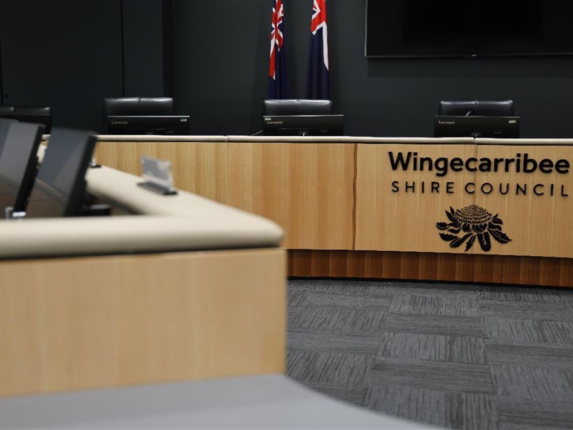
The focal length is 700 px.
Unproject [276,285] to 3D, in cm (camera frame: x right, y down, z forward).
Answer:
(-2, 10, 103)

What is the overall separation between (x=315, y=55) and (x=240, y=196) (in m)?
2.47

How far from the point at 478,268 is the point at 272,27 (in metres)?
3.14

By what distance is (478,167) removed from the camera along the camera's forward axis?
3.76 meters

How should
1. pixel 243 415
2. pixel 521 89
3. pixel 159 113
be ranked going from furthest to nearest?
pixel 521 89 > pixel 159 113 > pixel 243 415

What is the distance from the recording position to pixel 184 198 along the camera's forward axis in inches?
47.9

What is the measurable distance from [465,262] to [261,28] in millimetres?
3283

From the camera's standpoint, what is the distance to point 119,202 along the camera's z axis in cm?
130

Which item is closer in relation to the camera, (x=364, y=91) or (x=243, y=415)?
(x=243, y=415)

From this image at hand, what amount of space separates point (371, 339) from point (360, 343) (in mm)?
77

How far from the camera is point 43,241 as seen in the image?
924mm

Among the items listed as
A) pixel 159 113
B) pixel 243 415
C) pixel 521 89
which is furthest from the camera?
pixel 521 89

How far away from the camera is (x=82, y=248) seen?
0.95 metres

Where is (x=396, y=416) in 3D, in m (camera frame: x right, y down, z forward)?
(0.36, 0.66, 2.30)

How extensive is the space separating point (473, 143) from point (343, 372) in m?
1.67

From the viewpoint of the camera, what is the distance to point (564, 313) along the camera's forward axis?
135 inches

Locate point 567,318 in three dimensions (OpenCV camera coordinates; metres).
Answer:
(1.33, 0.49, 3.35)

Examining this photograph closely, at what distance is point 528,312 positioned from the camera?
3.45 meters

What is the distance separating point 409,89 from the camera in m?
6.09

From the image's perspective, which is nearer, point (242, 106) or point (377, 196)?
point (377, 196)

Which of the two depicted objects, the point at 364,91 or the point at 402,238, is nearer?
the point at 402,238

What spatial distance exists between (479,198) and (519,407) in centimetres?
160

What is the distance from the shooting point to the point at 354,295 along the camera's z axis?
147 inches
